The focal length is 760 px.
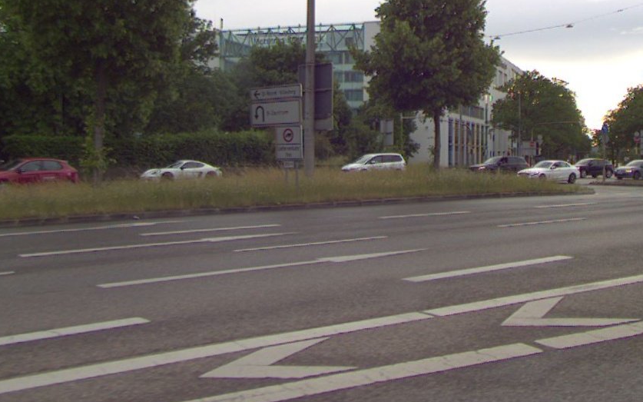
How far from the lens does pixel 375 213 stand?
1610cm

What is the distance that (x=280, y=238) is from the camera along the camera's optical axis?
11549 mm

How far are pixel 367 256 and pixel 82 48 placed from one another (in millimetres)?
13507

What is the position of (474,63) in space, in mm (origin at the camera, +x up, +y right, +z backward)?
(5249, 6103, -29559)

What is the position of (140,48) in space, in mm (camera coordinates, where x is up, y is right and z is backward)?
(3967, -4898, -20370)

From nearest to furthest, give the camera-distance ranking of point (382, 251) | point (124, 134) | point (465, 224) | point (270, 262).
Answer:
point (270, 262) → point (382, 251) → point (465, 224) → point (124, 134)

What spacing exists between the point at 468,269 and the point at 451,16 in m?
21.7

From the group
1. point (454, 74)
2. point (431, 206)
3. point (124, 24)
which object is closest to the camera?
point (431, 206)

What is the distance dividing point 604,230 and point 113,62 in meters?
14.2

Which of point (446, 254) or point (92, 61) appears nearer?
point (446, 254)

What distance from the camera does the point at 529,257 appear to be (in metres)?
9.19

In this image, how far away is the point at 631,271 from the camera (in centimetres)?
790

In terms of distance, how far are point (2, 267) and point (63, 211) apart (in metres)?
8.50

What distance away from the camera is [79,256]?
9947mm

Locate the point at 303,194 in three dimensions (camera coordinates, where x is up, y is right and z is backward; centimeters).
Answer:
(22, -49, -2212)

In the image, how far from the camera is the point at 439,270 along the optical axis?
27.5 ft

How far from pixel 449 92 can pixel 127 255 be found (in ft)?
67.3

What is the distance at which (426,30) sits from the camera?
96.5ft

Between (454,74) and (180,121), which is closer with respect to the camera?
(454,74)

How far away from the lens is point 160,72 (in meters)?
21.0

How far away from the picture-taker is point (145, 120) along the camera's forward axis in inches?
1998

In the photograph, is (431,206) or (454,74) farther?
(454,74)

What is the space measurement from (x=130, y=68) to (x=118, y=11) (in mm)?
1968
